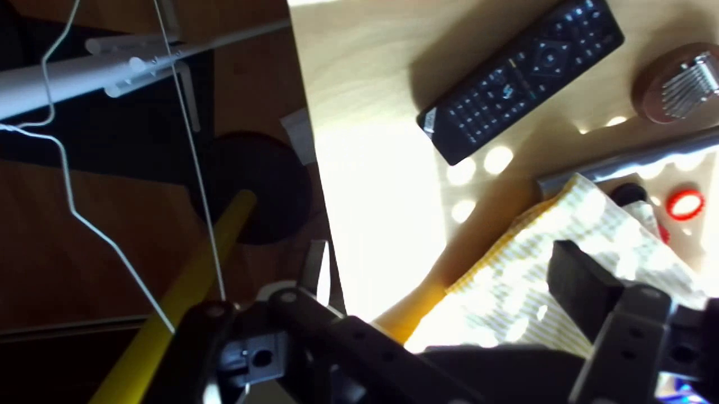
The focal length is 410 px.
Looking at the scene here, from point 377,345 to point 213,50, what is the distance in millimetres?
1121

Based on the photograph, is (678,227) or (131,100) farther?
(131,100)

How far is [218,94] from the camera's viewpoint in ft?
3.617

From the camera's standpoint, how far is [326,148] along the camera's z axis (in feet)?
1.241

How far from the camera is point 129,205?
4.220 ft

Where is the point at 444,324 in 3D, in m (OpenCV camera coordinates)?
(0.084, 0.121, 0.418)

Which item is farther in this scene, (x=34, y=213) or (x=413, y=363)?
(x=34, y=213)

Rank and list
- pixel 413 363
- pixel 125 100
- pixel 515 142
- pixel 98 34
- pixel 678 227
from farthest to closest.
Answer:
pixel 125 100, pixel 98 34, pixel 678 227, pixel 515 142, pixel 413 363

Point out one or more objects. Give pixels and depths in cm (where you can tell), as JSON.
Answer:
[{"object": "kalimba", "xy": [676, 84], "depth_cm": 32.5}, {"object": "thin pale wire hanger", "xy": [74, 212]}, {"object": "black remote", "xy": [522, 79], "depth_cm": 31.8}]

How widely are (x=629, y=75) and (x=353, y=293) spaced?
325mm

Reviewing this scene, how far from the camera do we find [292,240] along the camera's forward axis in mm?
1364

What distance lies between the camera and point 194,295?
809 mm

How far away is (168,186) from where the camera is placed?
1.249 m

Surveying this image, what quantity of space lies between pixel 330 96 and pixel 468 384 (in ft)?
1.011

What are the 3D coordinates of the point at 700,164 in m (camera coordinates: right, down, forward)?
(0.309, -0.037, 0.377)

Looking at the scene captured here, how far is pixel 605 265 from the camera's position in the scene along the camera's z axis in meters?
0.385

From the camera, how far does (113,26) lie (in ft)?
3.317

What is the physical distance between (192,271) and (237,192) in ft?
1.241
